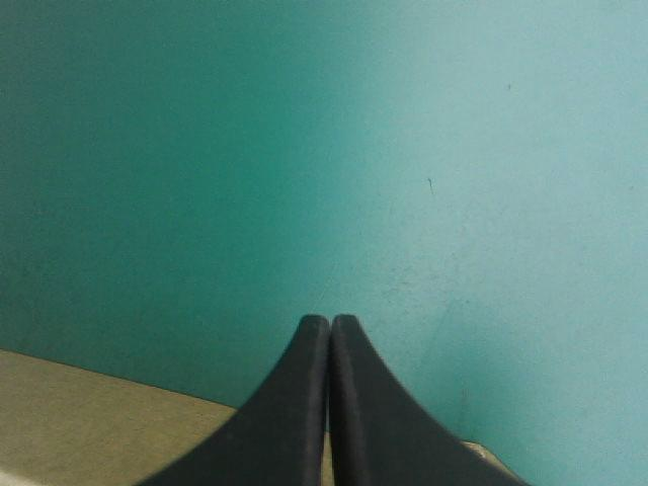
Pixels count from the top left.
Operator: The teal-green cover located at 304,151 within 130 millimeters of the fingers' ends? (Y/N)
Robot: N.
